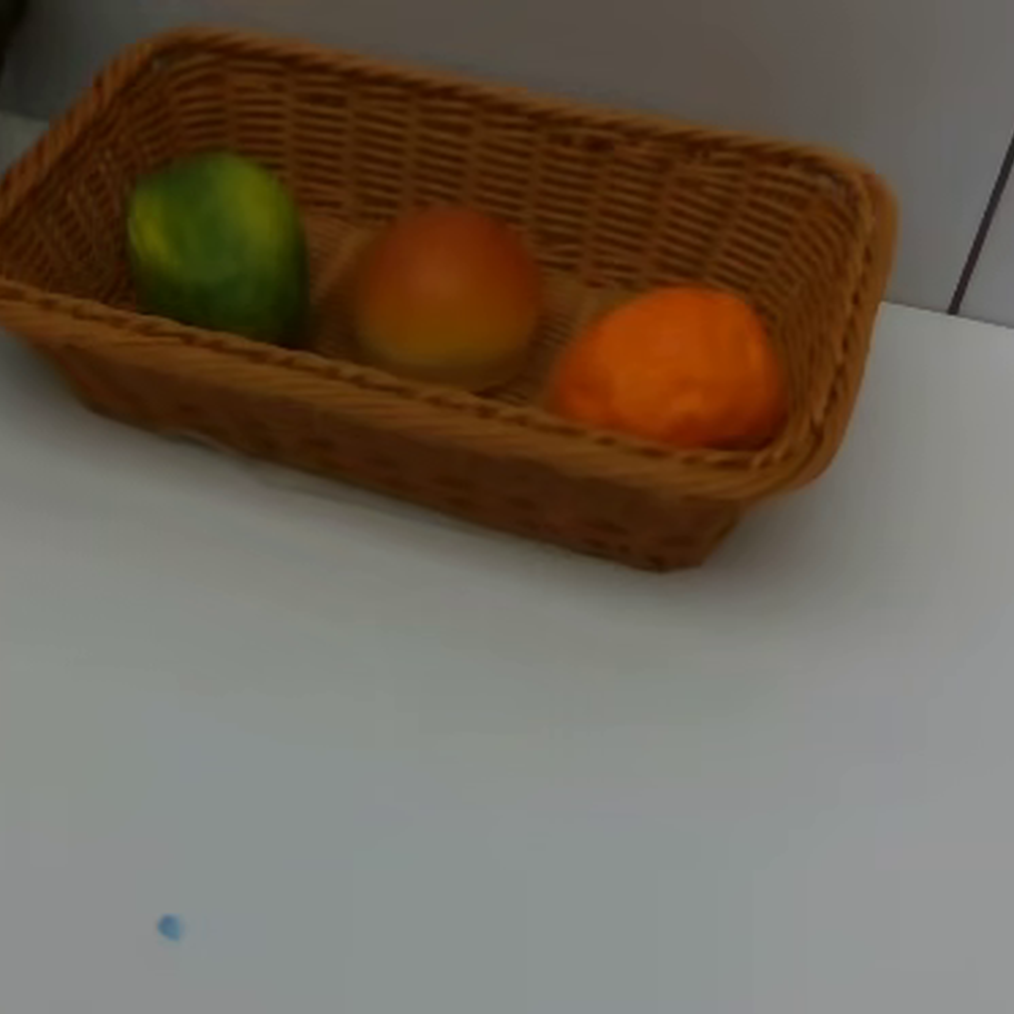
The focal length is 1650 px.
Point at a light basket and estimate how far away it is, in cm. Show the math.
Pixel: (409, 452)
Edges: (8, 169), (857, 392)
Span in pixels = sqrt((857 - 8)**2 + (392 - 169)**2) = 878 px
True span ~ 28.3 cm
Depth = focal length * true span / span in pixels = 1650 * 28.3 / 878 = 53.2 cm
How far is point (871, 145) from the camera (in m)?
0.587
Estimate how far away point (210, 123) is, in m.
0.624
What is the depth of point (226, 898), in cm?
44.3
